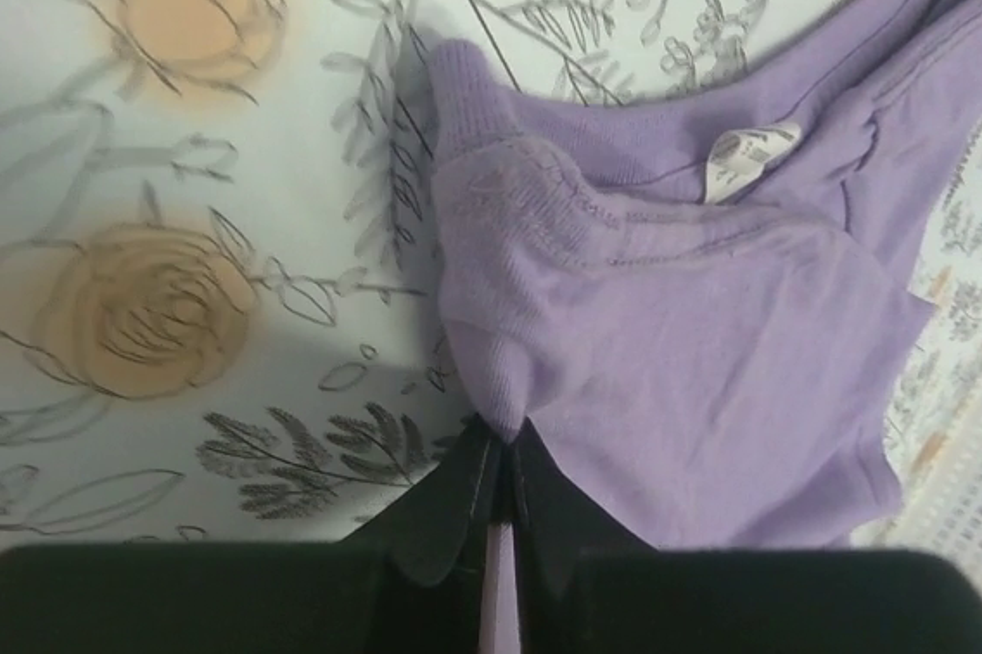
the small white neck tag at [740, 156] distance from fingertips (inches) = 3.3
